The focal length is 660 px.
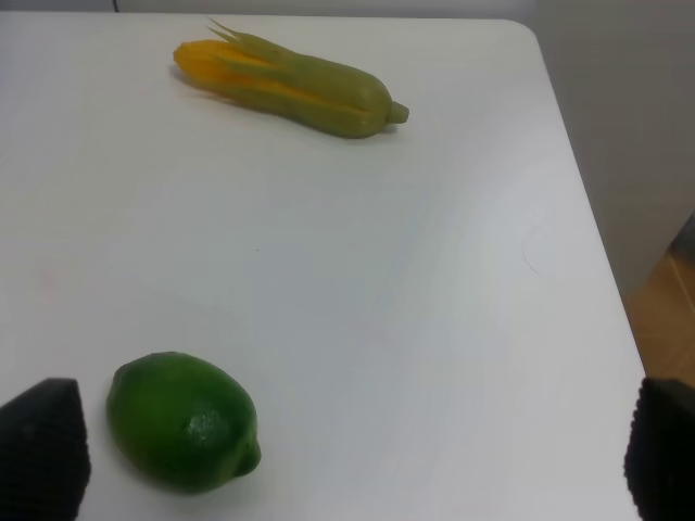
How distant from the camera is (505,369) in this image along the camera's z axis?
39.3 centimetres

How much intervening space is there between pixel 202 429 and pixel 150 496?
5.8 cm

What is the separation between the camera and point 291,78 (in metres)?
0.52

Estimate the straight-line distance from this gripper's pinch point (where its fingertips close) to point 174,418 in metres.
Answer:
0.22

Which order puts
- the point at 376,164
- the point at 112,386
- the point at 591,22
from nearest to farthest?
the point at 112,386 → the point at 376,164 → the point at 591,22

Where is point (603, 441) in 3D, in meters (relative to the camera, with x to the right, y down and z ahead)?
(0.139, 0.099, 0.366)

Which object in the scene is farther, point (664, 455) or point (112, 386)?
point (112, 386)

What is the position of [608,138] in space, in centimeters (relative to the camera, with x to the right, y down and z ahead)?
(33.3, -15.9, 86.0)

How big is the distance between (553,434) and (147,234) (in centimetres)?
28.9

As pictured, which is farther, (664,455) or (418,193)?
(418,193)

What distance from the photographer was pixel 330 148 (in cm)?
51.8

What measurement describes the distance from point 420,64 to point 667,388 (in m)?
0.52

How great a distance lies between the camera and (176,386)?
1.077 ft

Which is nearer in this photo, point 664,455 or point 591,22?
point 664,455

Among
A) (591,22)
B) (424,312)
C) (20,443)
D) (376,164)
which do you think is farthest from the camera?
(591,22)

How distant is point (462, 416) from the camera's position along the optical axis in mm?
373

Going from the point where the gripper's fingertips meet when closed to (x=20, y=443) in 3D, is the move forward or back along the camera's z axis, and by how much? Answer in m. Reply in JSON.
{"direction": "back", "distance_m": 0.025}

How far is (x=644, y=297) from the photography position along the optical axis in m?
1.44

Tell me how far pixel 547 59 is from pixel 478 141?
0.911ft

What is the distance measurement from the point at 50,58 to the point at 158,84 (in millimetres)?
106

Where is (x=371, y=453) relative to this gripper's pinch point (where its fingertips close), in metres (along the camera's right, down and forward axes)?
(0.009, 0.074, 0.238)

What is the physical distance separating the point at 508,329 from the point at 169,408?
20.8 centimetres

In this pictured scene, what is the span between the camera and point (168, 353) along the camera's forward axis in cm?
35.9

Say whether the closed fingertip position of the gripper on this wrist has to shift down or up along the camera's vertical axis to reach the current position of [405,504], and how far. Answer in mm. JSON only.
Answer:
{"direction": "down", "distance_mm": 95}

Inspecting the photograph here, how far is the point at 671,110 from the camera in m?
0.82

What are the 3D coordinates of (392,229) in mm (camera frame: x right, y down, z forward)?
(30, -22, 463)

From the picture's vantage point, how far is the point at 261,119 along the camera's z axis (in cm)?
53.8
